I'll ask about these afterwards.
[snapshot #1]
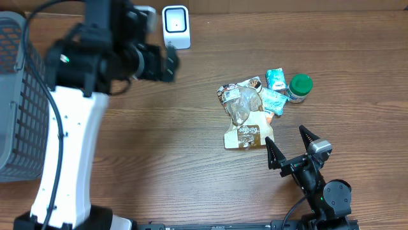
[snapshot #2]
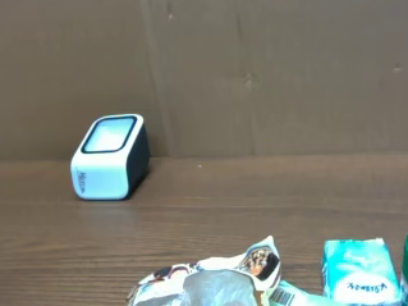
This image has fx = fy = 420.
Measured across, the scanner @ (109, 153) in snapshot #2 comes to 11.3 cm.
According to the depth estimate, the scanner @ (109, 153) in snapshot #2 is 58.1 cm from the camera.
